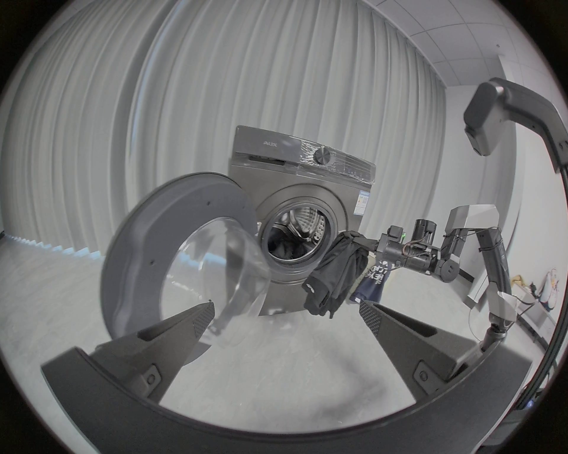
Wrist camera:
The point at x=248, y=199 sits 38 centimetres from the camera.
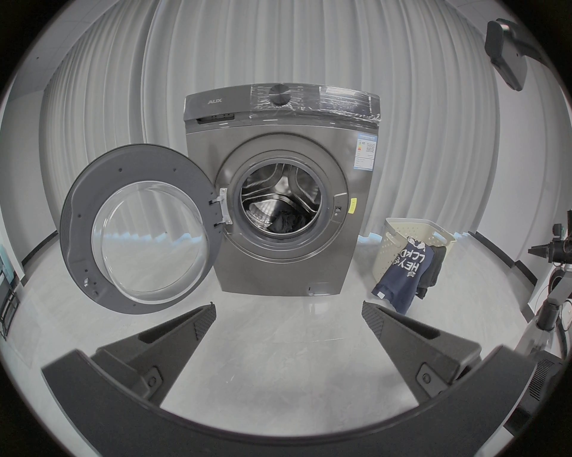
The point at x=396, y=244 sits 61 centimetres from the camera.
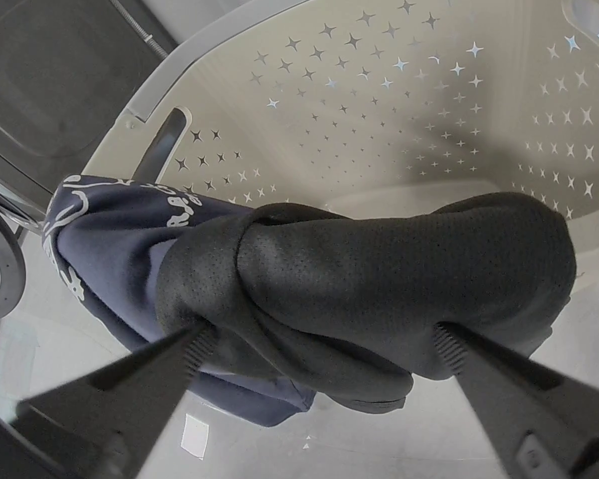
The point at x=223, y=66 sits 24 centimetres from the camera.
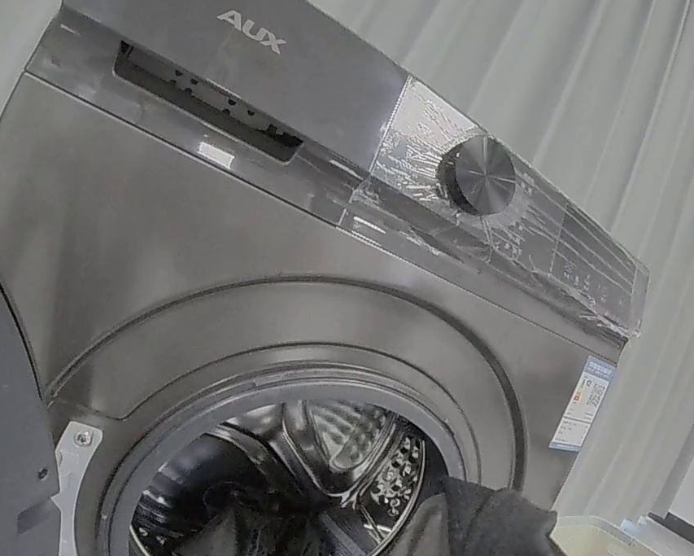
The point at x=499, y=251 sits 31 centimetres from the camera.
